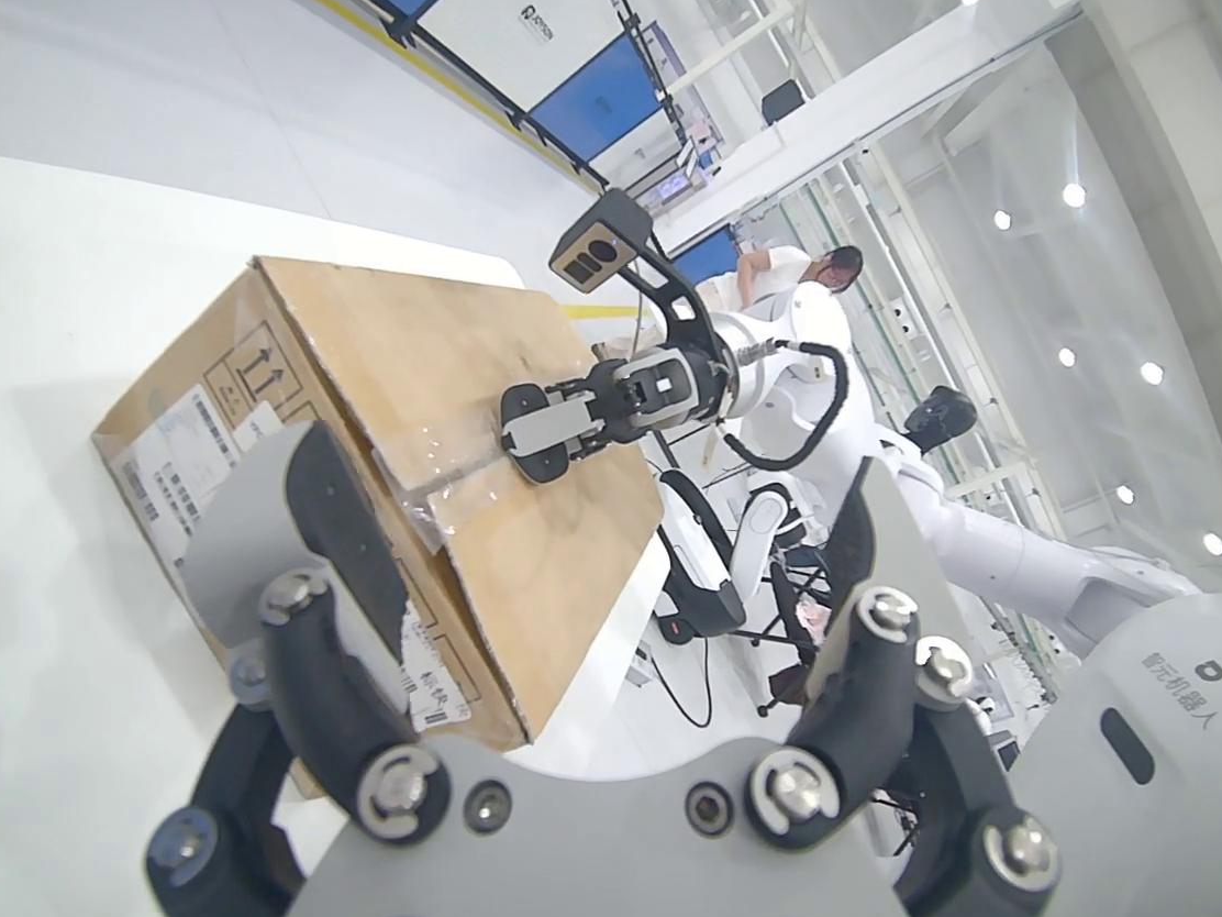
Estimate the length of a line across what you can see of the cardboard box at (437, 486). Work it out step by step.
True size ≈ 27.9 cm
Edges: (176, 339), (620, 589)
Apparent size = √((620 - 176)² + (589 - 339)²) = 510 px
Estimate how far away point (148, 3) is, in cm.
129.3
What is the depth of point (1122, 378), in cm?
525.3
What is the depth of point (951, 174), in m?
5.741
